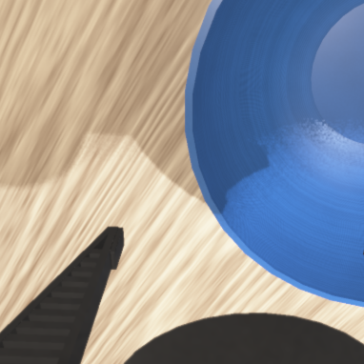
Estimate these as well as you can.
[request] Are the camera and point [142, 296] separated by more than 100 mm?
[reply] yes
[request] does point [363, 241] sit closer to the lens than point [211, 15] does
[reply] no
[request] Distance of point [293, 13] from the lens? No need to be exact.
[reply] The depth is 214 mm.
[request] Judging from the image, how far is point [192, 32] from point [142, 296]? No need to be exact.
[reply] 174 mm
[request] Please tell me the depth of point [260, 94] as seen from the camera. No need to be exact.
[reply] The camera is 230 mm from point [260, 94].
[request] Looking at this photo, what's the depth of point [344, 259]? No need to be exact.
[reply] Around 234 mm.
